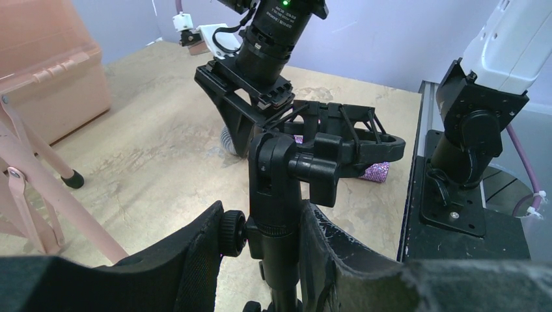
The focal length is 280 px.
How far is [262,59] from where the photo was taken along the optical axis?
307 millimetres

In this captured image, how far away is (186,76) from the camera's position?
0.624 metres

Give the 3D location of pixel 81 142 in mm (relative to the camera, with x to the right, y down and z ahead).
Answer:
(-317, -27, 441)

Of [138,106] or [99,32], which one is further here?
[99,32]

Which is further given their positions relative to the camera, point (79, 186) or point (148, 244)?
point (79, 186)

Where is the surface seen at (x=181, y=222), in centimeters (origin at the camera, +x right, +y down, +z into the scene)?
(-11.8, 7.6, 33.2)

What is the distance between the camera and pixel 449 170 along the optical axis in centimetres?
35.3

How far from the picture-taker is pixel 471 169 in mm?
332

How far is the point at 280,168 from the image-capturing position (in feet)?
0.353

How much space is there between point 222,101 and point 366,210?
226mm

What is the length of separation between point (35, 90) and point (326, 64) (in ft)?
1.803

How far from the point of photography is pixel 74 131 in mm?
461

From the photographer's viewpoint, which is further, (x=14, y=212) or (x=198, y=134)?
(x=198, y=134)

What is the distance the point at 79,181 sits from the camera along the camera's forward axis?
364 mm

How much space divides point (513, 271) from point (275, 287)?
0.119 metres

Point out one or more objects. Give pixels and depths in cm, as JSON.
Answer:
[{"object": "small black tripod mic stand", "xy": [276, 176], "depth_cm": 10.9}]

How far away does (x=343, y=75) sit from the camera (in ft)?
2.207

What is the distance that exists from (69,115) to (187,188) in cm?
24.2
